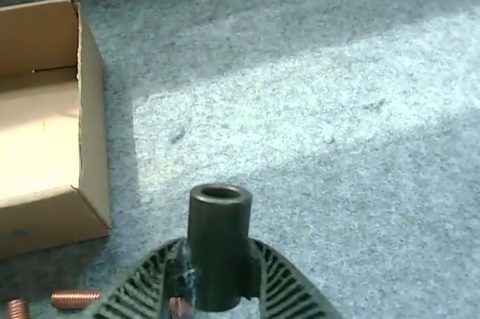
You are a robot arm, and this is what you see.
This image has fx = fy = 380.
Looking through the camera, the sleeve is about 4 inches away.
